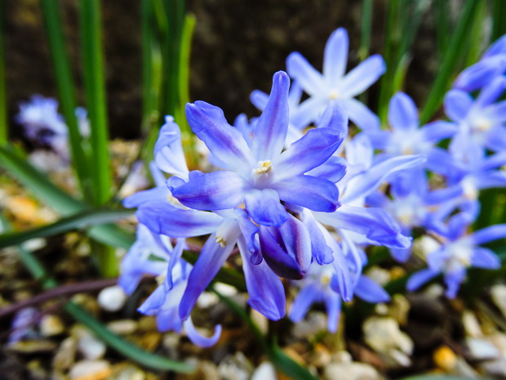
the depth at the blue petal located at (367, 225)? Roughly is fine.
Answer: Roughly 109 millimeters.
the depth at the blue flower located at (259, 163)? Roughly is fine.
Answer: Roughly 109 millimeters.
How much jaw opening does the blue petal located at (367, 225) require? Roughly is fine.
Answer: Roughly 6 millimeters.
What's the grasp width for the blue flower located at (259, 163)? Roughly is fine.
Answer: Roughly 30 millimeters.
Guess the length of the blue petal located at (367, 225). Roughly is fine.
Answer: Roughly 19 millimeters.
